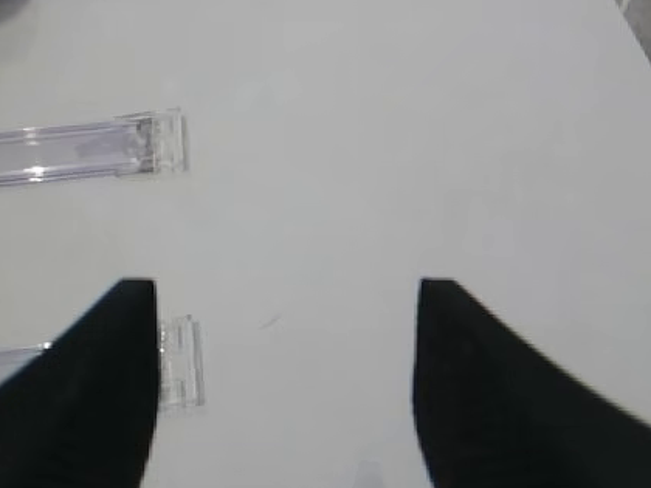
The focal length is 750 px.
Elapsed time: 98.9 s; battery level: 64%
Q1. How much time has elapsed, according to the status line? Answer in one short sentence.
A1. The elapsed time is 98.9 seconds.

Q2. How far from the camera would you say point <620, 99> is, in centimetres? A rough figure will do. Answer in a sentence.
A2. Relative to the camera, point <620, 99> sits at a depth of 44 centimetres.

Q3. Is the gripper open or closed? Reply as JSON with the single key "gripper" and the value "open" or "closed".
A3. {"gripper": "open"}

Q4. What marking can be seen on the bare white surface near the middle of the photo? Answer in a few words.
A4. A small, thin grey mark

Q5. Which is nearest the camera out of point <493, 429> and the white tabletop @ <408, 56>? Answer in a sentence.
A5. In this photo, of point <493, 429> and the white tabletop @ <408, 56>, the one closer to the camera is point <493, 429>.

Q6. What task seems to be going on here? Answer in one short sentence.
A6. The gripper seems to be about to handle the clear plastic pieces on the white surface, though the exact task isn't clear.

Q7. Work out how far point <620, 98> is from the camera's viewpoint. [centimetres] A rough figure will do. Answer in a sentence.
A7. The estimated depth of point <620, 98> from the camera is 44 centimetres.

